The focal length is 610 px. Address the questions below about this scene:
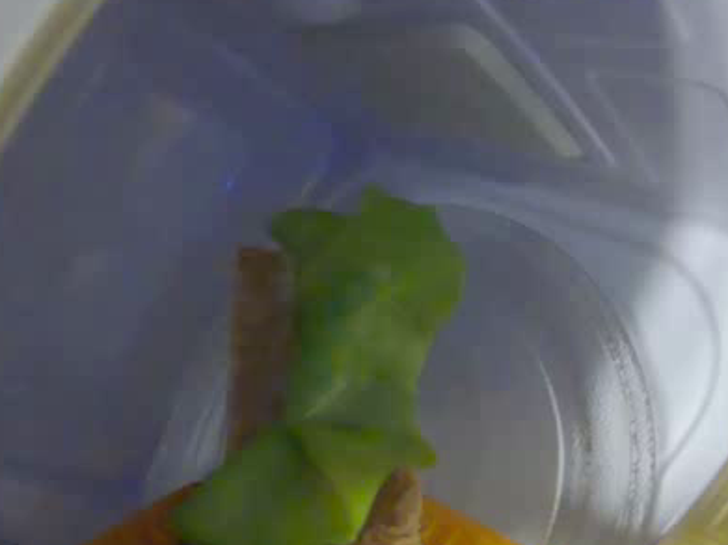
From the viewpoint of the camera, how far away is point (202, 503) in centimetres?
9.8

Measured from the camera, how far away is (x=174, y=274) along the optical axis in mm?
269

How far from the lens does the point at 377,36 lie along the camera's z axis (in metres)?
0.160

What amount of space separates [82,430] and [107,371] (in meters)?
0.036

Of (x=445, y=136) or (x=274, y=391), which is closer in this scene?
(x=274, y=391)

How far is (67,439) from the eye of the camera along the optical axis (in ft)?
0.803

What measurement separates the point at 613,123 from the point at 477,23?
0.045 metres

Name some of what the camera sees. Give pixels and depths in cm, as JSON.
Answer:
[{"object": "microwave oven", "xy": [535, 43], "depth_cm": 12.2}, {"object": "sandwich", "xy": [321, 452], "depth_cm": 10.3}]

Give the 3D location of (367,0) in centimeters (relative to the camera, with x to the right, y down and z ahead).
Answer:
(0.3, -8.0, 14.1)

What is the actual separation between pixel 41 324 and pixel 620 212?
23.4 cm

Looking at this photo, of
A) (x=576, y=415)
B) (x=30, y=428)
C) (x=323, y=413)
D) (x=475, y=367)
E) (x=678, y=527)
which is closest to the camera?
(x=323, y=413)

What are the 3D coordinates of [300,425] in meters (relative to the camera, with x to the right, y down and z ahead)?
(-0.011, 0.032, 0.105)

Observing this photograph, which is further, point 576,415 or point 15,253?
point 15,253

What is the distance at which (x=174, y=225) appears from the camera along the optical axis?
0.866 feet

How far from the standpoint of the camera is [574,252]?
0.194 m

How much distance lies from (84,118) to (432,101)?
5.75 inches

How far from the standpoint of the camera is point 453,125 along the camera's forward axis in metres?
0.195

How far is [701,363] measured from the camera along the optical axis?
0.505 feet
